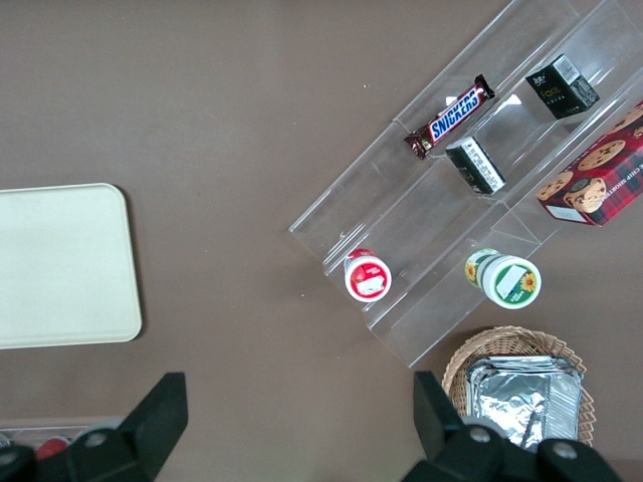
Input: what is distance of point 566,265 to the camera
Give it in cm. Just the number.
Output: 64
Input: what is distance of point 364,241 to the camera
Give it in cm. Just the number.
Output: 62
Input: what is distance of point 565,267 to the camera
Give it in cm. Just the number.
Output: 64
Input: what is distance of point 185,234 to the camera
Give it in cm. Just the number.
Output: 63
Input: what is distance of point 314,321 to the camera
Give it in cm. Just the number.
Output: 65
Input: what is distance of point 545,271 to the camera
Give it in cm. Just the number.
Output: 64
